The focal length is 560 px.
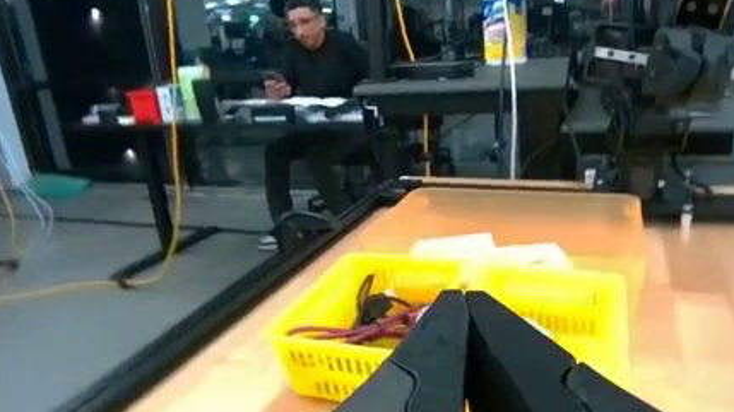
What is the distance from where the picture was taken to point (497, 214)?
2.053 ft

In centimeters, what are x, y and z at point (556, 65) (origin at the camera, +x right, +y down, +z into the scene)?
(41.8, -30.8, 119.1)

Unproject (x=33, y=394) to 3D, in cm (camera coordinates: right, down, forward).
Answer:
(-107.1, 60.9, 185.4)

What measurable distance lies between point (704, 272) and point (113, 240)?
323.3 centimetres

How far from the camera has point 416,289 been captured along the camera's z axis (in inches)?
18.64

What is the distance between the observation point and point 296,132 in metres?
2.145

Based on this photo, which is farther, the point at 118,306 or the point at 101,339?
the point at 118,306

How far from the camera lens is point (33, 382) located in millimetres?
1922

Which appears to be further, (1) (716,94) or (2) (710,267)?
(2) (710,267)

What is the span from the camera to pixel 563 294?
42.6 cm

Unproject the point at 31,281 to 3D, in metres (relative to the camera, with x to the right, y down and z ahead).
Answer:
(-1.608, 0.365, 2.788)

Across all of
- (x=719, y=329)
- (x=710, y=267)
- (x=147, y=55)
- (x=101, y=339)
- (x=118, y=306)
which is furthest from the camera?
(x=147, y=55)

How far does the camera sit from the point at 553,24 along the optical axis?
51.71 inches

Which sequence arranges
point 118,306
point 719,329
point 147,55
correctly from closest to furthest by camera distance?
point 719,329 → point 118,306 → point 147,55

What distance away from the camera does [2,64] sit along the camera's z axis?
413.6cm

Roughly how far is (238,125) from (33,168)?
2818 mm

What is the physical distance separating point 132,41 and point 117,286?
1928mm

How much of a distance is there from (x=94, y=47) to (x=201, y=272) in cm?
213.7

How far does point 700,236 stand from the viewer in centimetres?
60.0

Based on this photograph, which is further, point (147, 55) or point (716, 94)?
point (147, 55)

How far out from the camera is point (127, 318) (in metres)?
2.314

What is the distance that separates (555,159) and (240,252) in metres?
2.159

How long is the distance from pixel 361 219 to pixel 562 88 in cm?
49.5
